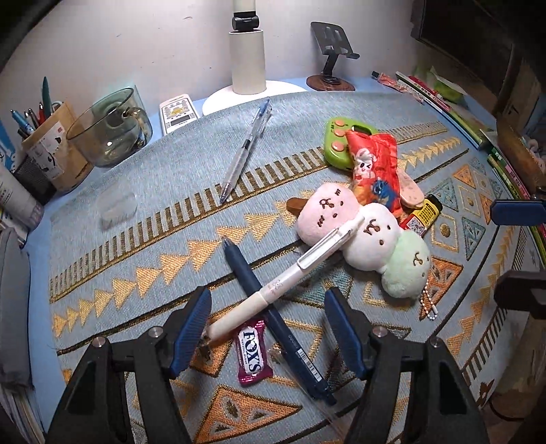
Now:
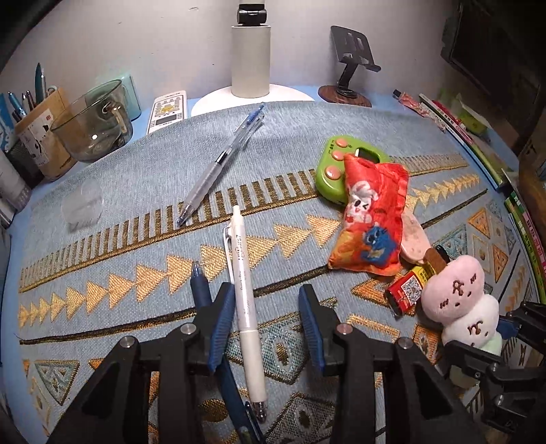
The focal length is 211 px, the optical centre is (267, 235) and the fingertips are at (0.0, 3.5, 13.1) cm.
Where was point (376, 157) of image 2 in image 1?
[368, 131]
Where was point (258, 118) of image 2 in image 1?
[267, 110]
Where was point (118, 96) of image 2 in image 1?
[135, 101]
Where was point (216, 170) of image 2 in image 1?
[244, 154]
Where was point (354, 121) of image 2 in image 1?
[343, 104]
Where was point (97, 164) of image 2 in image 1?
[120, 166]
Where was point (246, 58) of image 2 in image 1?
[244, 60]
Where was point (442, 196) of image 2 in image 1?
[427, 157]
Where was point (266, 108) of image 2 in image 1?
[270, 101]
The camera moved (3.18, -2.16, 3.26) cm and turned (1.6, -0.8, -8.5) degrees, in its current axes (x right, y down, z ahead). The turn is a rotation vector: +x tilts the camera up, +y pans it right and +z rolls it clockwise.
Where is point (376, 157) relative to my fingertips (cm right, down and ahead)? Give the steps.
Match in image 1: (368, 131)
Lens distortion: too large to triangulate
Depth ≈ 16.2 cm
Right of the camera ≈ 9.8 cm
Down from the camera ≈ -7.0 cm
From the fingertips = (right, down, depth) - fingertips = (9.8, -7.0, 16.2) - (0.0, 3.5, 13.1) = (9.8, -10.5, 3.1) cm
If I closed now, would that point be between the fingertips? no
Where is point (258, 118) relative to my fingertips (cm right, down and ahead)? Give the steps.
Match in image 1: (267, 110)
Lens distortion: too large to triangulate
Depth ≈ 18.0 cm
Right of the camera ≈ -0.9 cm
Down from the camera ≈ -11.2 cm
From the fingertips = (right, down, depth) - fingertips = (-0.9, -11.2, 18.0) - (0.0, 3.5, 13.1) = (-0.9, -14.7, 4.9) cm
If I closed now, would that point be between the fingertips? no
